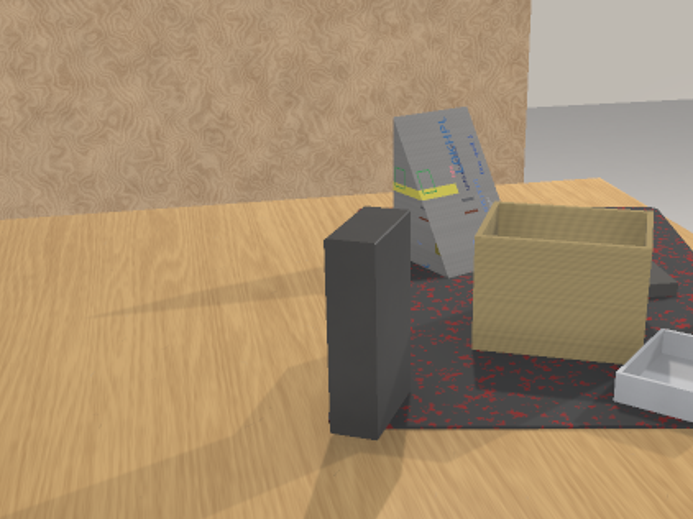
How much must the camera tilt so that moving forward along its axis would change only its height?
Approximately 70 deg
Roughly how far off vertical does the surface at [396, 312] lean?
Approximately 0 deg
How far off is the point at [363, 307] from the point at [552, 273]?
Approximately 172 millimeters
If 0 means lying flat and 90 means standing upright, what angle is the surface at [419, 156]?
Approximately 57 deg
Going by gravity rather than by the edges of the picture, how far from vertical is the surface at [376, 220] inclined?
Approximately 90 deg
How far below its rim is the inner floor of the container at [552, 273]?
Approximately 82 millimeters
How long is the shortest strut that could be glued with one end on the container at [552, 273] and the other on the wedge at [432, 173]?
Approximately 68 millimeters
